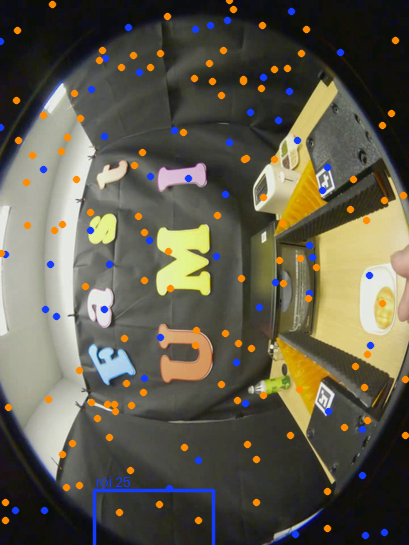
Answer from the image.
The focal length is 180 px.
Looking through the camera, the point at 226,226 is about 84.2 centimeters away.
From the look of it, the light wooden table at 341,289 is 33.2 centimeters from the camera.
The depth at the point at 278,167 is 46.7 centimeters.
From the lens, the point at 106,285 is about 89.6 centimeters away.
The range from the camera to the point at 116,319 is 87.1 centimeters.
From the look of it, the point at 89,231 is 93.8 centimeters from the camera.
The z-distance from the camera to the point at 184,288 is 85.8 centimeters.
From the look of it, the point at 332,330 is 35.1 centimeters from the camera.
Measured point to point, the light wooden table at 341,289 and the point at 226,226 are 63.4 centimeters apart.
